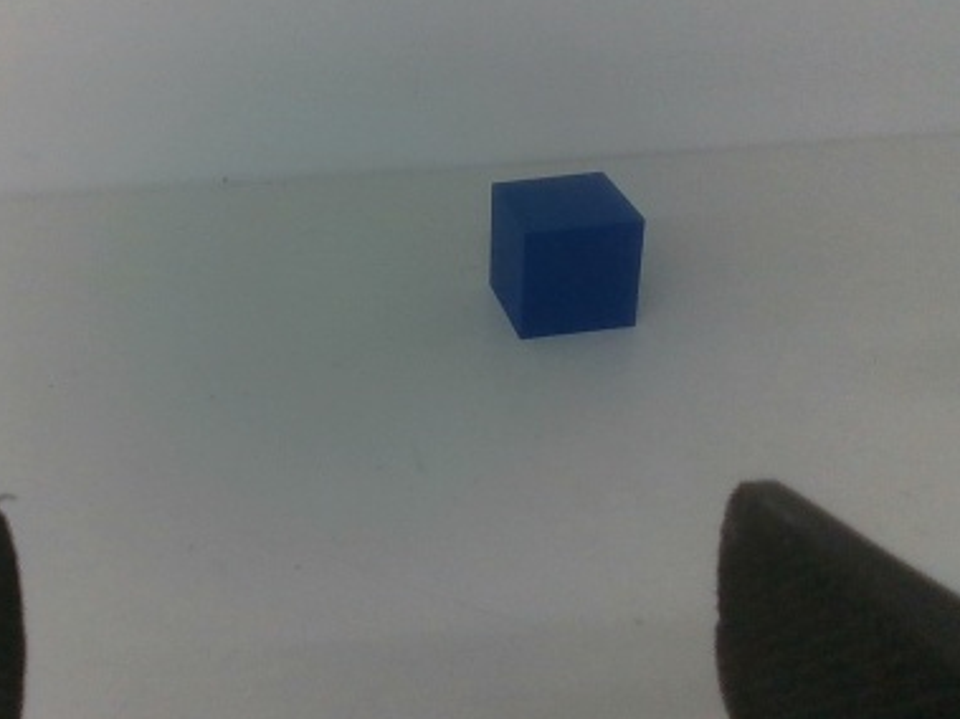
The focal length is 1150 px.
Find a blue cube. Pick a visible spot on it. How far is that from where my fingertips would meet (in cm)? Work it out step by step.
Where the fingertips would meet: pixel (369, 583), depth ≈ 11.9 cm
Blue cube: pixel (561, 251), depth ≈ 45.6 cm
Forward = object depth - fingertip depth = 45.6 - 11.9 = 33.7 cm
Right of the fingertips ≈ 8.7 cm
Down from the fingertips ≈ -4.4 cm
Total distance = √(forward² + right² + down²) = √(33.7² + 8.7² + (-4.4)²) = 35.1 cm
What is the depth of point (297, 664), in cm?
33.0
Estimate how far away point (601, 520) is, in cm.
37.7
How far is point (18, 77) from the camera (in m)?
0.592
